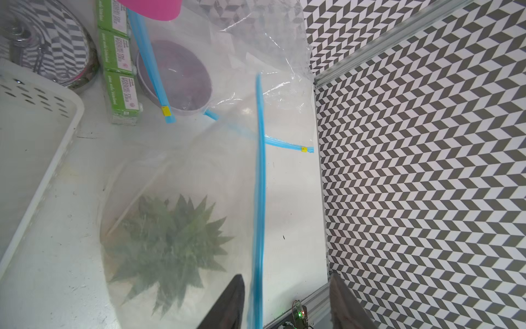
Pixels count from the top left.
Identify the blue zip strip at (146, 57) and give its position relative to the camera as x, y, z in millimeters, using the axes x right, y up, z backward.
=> (-203, 172, -290)
